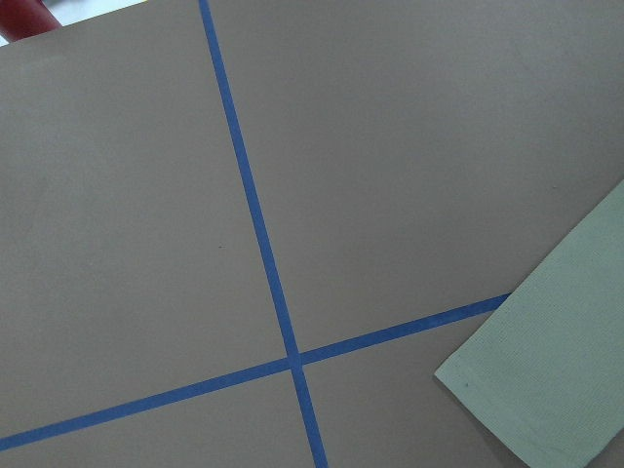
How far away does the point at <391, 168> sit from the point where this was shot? 412 mm
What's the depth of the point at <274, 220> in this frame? 410 mm
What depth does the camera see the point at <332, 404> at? 367 mm
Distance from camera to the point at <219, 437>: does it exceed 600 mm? Nope
